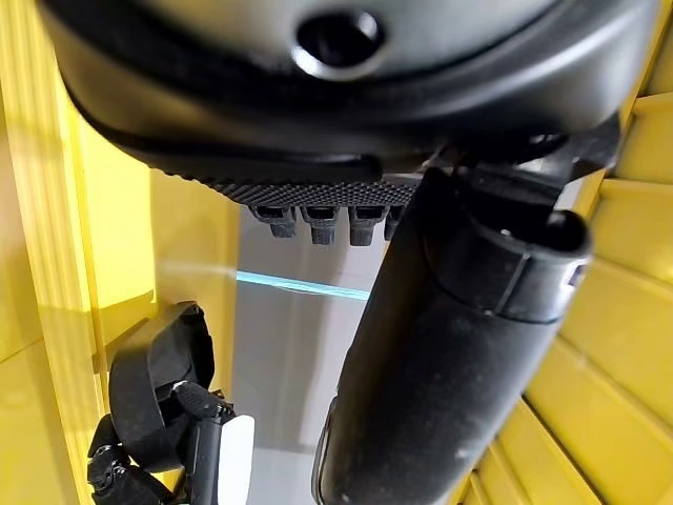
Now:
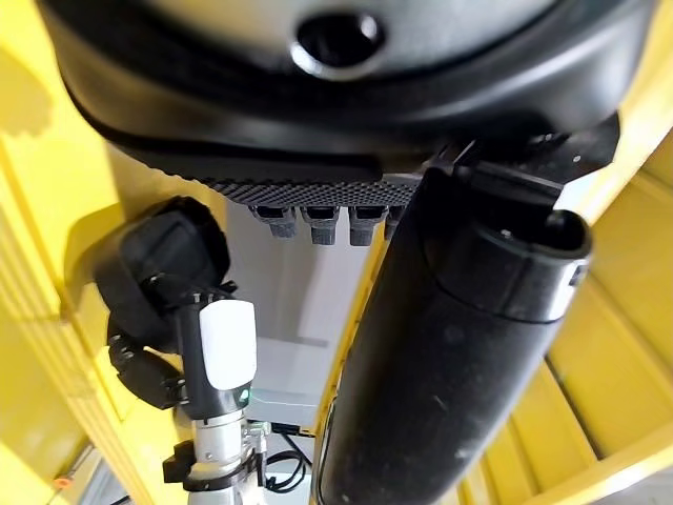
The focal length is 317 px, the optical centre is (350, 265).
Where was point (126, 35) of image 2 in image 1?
on the gripper
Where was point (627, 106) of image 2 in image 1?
hidden
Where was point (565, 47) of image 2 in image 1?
on the gripper
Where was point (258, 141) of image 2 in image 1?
on the gripper
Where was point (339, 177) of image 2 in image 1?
on the gripper
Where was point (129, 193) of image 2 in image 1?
[161, 274]
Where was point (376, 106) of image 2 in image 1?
on the gripper
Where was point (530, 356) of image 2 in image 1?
on the gripper
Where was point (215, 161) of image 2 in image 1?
on the gripper
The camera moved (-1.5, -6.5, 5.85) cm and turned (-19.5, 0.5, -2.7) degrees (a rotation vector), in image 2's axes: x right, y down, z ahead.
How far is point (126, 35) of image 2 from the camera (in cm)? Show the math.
In image 1: it moves with the camera, so can't triangulate
Depth by eye ≈ 4.4 cm
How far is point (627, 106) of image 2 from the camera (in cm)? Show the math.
In image 1: hidden, so can't triangulate
Depth by eye ≈ 18.9 cm
